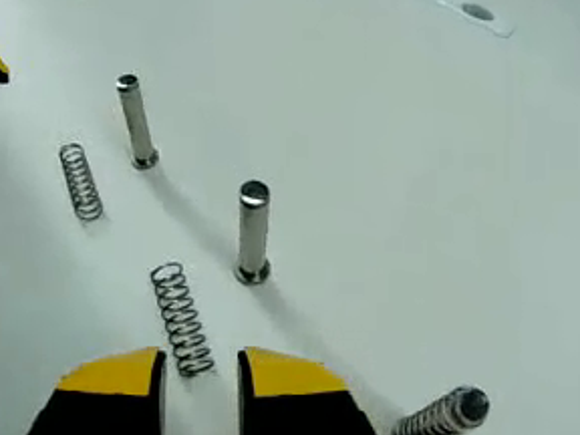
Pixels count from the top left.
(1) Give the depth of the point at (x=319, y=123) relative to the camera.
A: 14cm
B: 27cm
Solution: B
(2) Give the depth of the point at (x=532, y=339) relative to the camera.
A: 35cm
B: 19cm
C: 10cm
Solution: B
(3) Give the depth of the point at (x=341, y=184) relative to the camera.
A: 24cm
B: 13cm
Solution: A
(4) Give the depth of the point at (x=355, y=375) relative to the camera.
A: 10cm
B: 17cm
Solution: B
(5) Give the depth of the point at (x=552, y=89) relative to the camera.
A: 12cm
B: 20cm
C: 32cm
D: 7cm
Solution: C
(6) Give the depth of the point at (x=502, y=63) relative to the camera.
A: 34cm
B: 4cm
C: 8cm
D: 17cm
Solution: A
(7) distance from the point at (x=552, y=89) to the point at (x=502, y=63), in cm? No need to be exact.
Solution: 6cm
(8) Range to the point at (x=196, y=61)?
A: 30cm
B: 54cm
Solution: A
